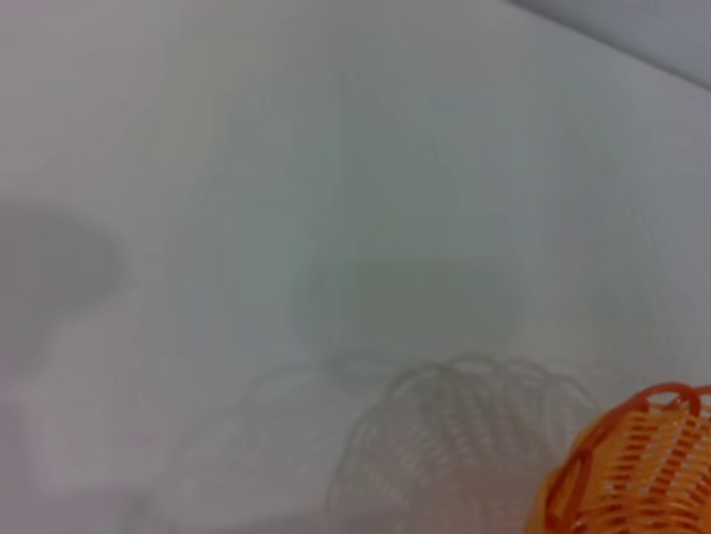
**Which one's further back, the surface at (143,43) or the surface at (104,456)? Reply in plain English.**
When the surface at (143,43) and the surface at (104,456) are compared by camera distance, the farther is the surface at (143,43).

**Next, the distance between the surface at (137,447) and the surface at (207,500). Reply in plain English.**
A straight line from the surface at (137,447) to the surface at (207,500) would be 0.026 metres long.

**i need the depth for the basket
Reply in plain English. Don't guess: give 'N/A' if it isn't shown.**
Seen from the camera, the basket lies at a depth of 0.266 metres.

